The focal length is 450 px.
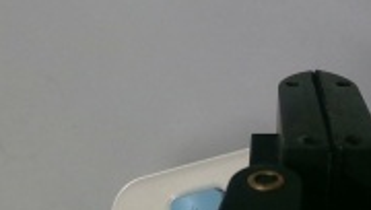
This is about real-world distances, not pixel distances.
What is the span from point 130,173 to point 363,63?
0.326ft

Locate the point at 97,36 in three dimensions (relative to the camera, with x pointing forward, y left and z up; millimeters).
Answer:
(214, 39, 32)

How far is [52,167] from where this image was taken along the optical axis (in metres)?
0.20

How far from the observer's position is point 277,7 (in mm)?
171

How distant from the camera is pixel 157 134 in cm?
18.3

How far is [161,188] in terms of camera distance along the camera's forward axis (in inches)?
5.62

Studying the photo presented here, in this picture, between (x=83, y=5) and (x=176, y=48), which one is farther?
(x=83, y=5)

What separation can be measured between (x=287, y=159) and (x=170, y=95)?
4.51 inches

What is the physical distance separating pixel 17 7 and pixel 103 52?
0.222ft

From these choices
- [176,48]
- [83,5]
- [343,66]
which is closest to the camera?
[343,66]

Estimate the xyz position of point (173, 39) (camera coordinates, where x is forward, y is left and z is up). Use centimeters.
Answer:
(19.2, 0.4, 2.8)

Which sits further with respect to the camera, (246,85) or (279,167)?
(246,85)

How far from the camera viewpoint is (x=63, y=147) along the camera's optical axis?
20.6cm

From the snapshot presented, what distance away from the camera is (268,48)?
16.9 centimetres

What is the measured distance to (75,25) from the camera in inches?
8.74

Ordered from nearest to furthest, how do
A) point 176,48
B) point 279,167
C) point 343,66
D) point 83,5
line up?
point 279,167
point 343,66
point 176,48
point 83,5

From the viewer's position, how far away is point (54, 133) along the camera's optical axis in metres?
0.21

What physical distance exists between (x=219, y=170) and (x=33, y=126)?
11.4 cm

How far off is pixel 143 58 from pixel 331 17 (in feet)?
0.27

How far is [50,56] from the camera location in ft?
0.74

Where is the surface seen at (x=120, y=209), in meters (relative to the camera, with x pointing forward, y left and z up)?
(0.148, 0.019, -0.032)
